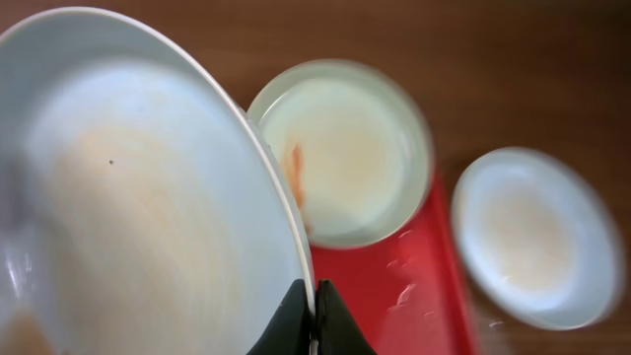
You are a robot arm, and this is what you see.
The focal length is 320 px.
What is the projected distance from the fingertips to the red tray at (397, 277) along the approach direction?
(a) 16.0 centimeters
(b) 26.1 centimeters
a
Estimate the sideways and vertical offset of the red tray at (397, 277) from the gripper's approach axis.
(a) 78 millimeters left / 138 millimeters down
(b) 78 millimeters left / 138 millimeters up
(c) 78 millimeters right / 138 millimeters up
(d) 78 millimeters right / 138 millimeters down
d
